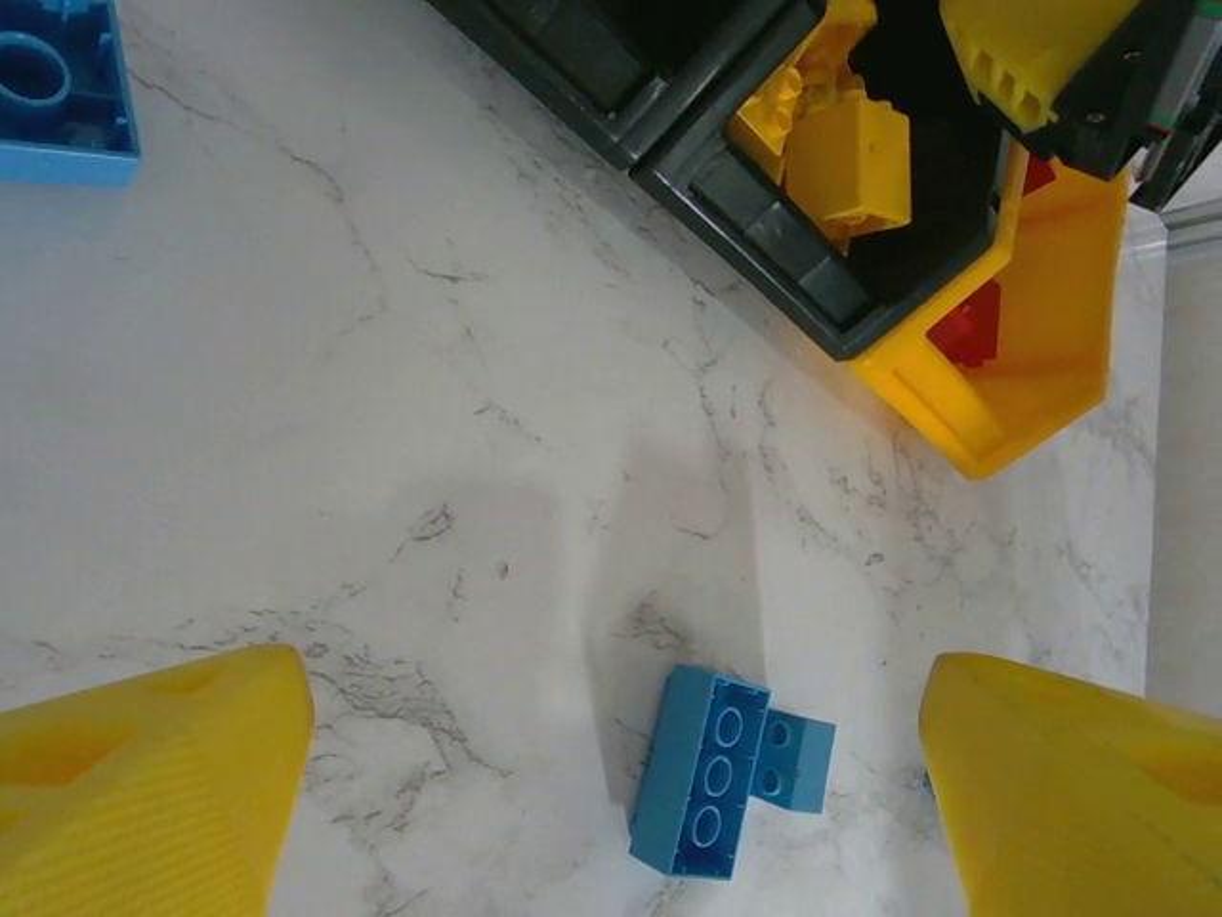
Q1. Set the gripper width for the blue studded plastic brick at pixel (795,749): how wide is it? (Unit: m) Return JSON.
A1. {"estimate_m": 0.025}

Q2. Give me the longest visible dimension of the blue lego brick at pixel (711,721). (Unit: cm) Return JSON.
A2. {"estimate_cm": 6.3}

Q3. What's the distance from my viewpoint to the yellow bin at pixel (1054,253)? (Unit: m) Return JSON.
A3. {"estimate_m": 0.369}

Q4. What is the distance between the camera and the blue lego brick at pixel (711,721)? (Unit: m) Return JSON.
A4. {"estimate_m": 0.248}

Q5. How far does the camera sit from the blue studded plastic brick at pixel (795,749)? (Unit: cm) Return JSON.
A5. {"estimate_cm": 26.1}

